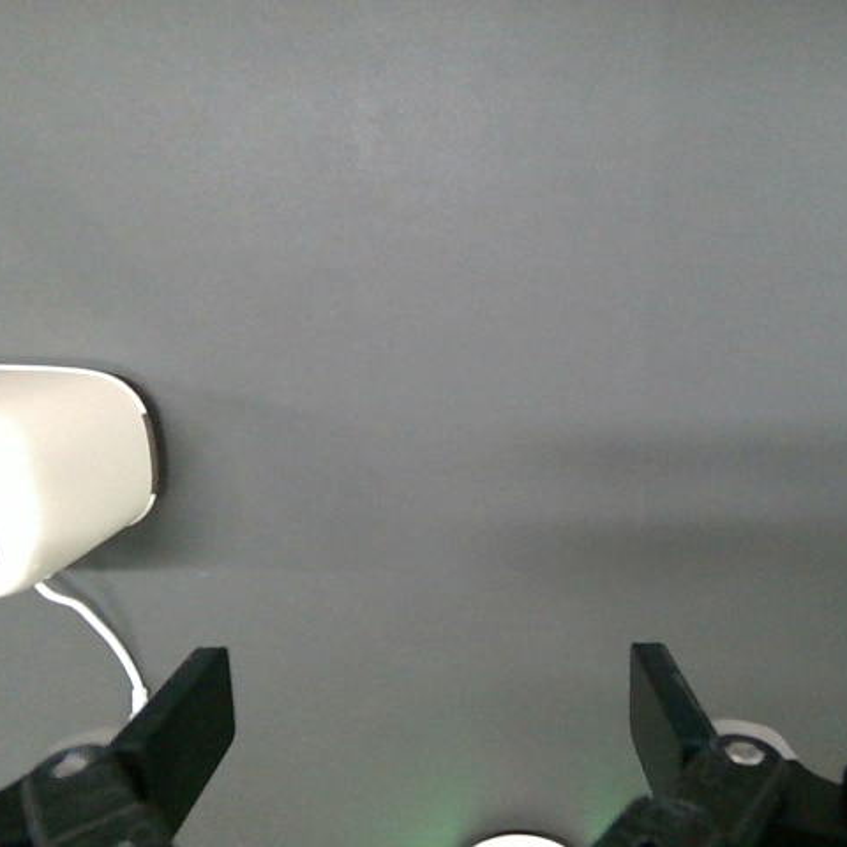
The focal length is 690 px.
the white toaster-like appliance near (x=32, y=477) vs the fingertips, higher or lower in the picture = Higher
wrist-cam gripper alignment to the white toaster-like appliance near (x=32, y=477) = Left by 26.1 centimeters, up by 1.2 centimeters
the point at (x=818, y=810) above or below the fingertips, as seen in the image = Below
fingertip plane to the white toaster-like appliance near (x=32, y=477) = 25.1 centimeters
